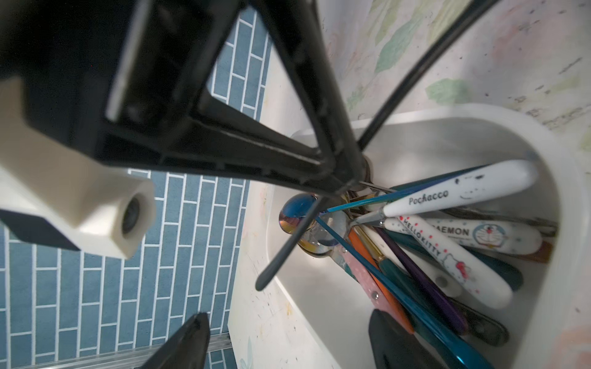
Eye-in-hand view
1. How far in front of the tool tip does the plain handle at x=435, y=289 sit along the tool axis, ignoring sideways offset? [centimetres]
3.0 centimetres
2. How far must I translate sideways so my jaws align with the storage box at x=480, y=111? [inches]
Right 3.2 inches
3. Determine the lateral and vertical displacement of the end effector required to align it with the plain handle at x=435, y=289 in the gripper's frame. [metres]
Right 0.093 metres / down 0.020 metres
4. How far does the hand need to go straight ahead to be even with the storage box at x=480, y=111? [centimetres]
3.3 centimetres
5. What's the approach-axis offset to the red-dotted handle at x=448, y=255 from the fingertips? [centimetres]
2.4 centimetres
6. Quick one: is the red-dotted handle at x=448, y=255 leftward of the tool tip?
No
